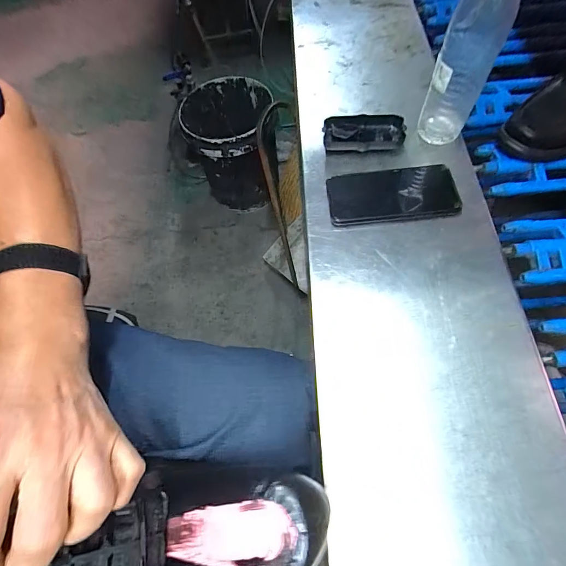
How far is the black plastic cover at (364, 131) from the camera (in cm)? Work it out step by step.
Edges: (323, 133), (405, 133)
Physical span ~ 11.8 cm
Span in the image = 405 - 323 = 82 px
Focal length ~ 340 px
Distance = focal length * physical span / span in the image = 340 * 11.8 / 82 = 48.9 cm
